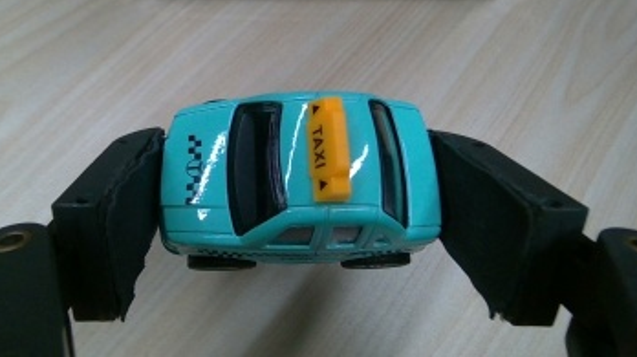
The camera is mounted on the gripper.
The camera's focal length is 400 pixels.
How far is the toy taxi from where the picture was taken in cm? No need to be exact. Tell me briefly.
In camera coordinates, the toy taxi has a depth of 8 centimetres.
To pick up the toy taxi, how wide is it across in cm? No need to be exact. Tell me briefly.
The toy taxi is approximately 4 centimetres in width.
What's the real length of the toy taxi, longest dimension in cm? No need to be exact. Tell me briefly.
End to end, the toy taxi spans about 6 centimetres.
